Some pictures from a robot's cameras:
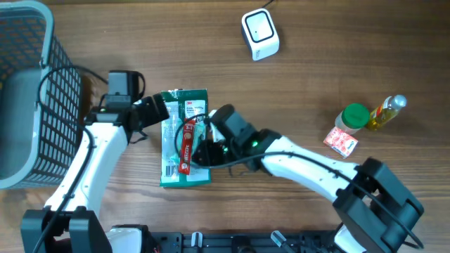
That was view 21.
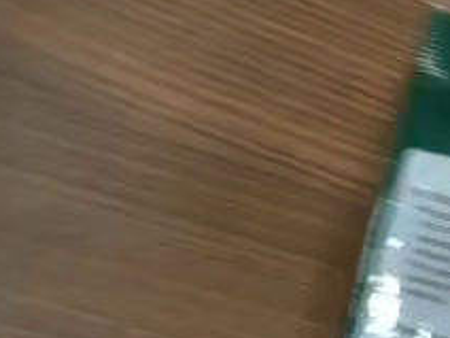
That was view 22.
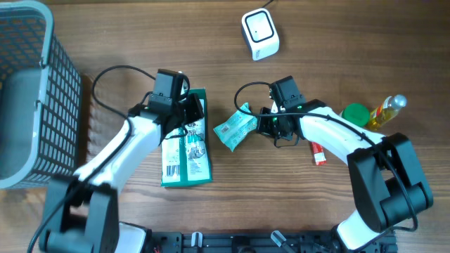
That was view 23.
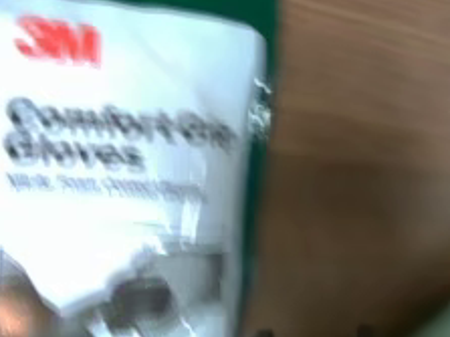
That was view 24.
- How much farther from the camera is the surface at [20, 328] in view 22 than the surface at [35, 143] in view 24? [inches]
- 1.6 inches
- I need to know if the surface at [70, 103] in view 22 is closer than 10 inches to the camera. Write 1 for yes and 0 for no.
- 1
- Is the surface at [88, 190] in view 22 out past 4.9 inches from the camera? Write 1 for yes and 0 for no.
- 1
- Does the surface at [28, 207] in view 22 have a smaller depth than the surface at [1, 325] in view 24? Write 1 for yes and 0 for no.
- 0
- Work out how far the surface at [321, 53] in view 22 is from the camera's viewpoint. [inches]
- 7.5 inches
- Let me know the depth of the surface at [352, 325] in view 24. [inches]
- 7.3 inches
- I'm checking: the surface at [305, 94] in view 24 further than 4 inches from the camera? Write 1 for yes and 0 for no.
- 1
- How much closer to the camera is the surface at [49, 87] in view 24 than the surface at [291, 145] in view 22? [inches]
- 1.9 inches
